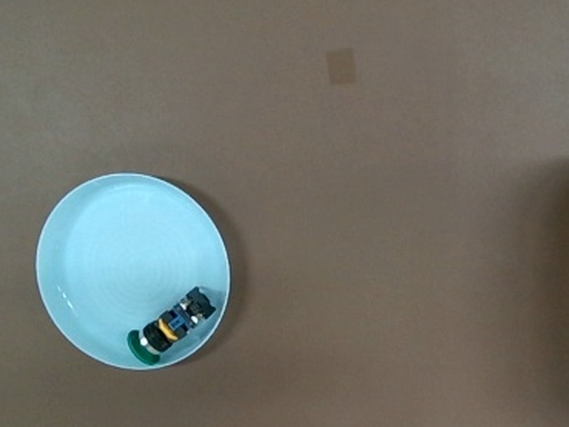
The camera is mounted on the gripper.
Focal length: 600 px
the plate seen at (125, 244) width (real) - 18 cm
the plate seen at (125, 244) observed depth - 56 cm
